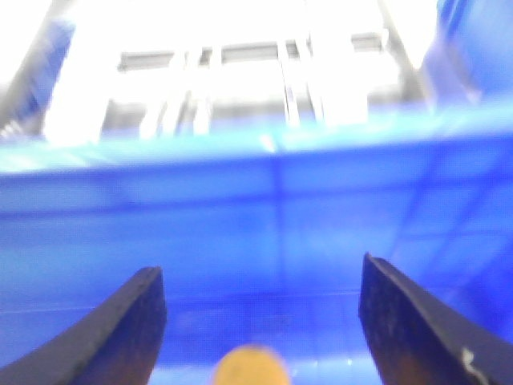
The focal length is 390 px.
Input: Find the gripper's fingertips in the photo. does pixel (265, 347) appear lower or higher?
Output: lower
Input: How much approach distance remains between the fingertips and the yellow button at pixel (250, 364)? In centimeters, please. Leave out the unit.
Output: 5.1
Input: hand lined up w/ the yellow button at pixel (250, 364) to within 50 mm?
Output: no
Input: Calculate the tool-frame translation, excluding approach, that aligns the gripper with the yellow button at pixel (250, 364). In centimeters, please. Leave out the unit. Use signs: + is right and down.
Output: [-0.5, 7.8]
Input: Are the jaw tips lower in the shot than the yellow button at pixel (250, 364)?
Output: no
